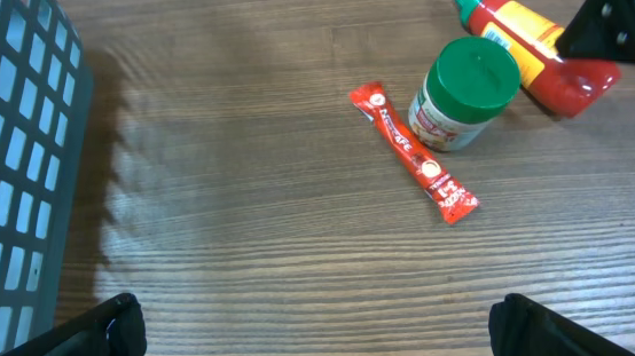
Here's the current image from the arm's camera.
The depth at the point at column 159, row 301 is 30.4cm.
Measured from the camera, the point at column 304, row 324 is 30.0cm away.
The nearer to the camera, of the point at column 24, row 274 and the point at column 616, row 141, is the point at column 24, row 274.
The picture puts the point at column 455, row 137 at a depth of 32.0cm.
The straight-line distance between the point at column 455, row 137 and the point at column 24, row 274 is 33.6cm.
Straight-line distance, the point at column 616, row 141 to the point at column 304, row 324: 34.8cm.
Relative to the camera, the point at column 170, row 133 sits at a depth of 35.2cm.
